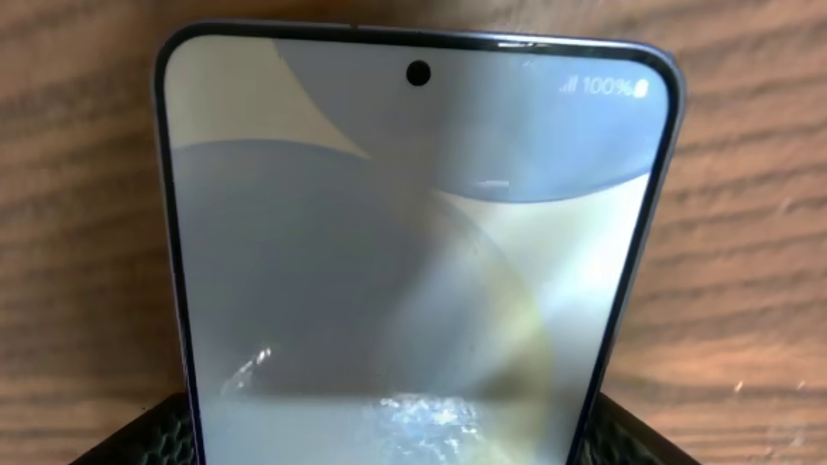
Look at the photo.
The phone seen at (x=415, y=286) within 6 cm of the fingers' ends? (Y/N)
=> Y
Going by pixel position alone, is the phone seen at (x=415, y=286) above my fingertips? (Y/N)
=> Y
